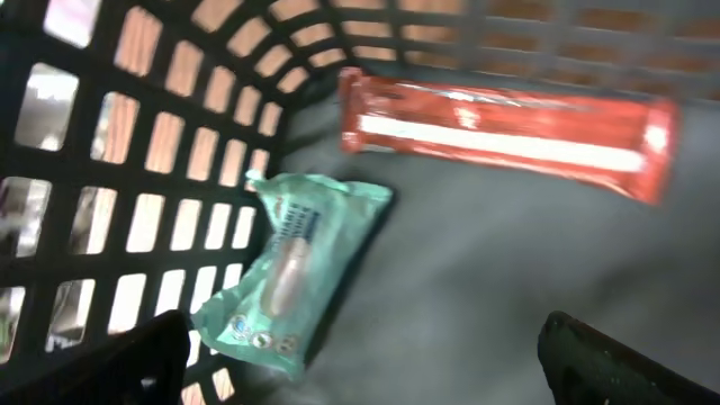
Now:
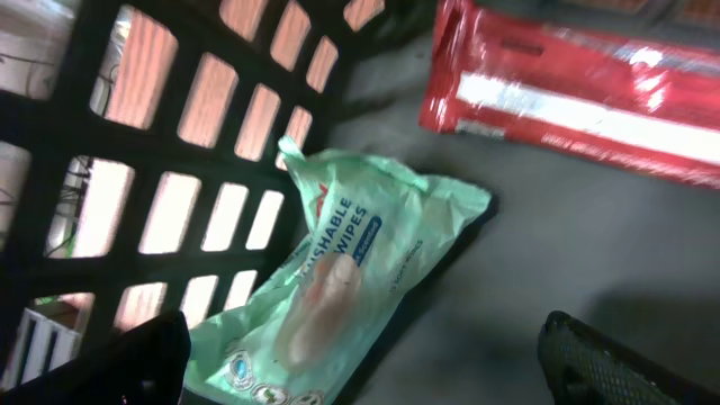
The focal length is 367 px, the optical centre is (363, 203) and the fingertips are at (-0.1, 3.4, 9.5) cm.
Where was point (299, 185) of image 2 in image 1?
[264, 198]
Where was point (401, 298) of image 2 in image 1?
[343, 268]
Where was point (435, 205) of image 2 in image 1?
[354, 200]
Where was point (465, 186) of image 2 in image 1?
[372, 186]
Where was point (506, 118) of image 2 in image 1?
[392, 140]
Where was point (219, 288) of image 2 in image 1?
[218, 275]
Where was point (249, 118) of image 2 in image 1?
[226, 160]
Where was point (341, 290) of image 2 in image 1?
[298, 261]
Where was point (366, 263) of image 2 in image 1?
[313, 242]
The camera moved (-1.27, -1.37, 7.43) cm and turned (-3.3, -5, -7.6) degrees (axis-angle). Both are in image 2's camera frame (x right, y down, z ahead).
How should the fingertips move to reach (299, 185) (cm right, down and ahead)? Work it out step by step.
Match in image 1: (264, 198)
Lens distortion: small
With the camera's turn undone = (264, 198) rotated by (3.3, 5, 7.6) degrees = (300, 166)
Disparity in y = 166 - 185 = -19 px
Pixels from centre = 166 - 203 = -37 px
Depth = (focal length * move down - pixels from centre * move ahead) / disparity = (367 * (-1.37) - (-37) * 7.43) / (-19) = (-502.79 - (-274.91)) / (-19) = -227.88 / (-19) = 12.0 cm
Right of the camera = (x - centre x) * depth / focal length = (299 - 363) * 12.0 / 367 = -2.1 cm
Down from the camera = (y - centre y) * depth / focal length = (185 - 203) * 12.0 / 367 = -0.6 cm
Offset = (right, down, depth) - fingertips = (-2.1, -0.6, 12.0) - (-0.1, 3.4, 9.5) = (-2.0, -4.0, 2.5) cm
Is that point where the fingertips would close? no
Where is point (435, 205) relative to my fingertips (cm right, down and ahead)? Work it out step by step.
Match in image 1: (354, 200)
Lens distortion: small
With the camera's turn undone = (354, 200) rotated by (3.3, 5, 7.6) degrees = (388, 180)
Disparity in x = 388 - 435 = -47 px
Pixels from centre = 388 - 363 = 25 px
Depth = (focal length * move right - pixels from centre * move ahead) / disparity = (367 * (-1.27) - 25 * 7.43) / (-47) = (-466.09 - 185.75) / (-47) = -651.84 / (-47) = 13.9 cm
Right of the camera = (x - centre x) * depth / focal length = (435 - 363) * 13.9 / 367 = 2.7 cm
Down from the camera = (y - centre y) * depth / focal length = (205 - 203) * 13.9 / 367 = 0.1 cm
Offset = (right, down, depth) - fingertips = (2.7, 0.1, 13.9) - (-0.1, 3.4, 9.5) = (2.8, -3.3, 4.4) cm
Is that point where the fingertips would close? no
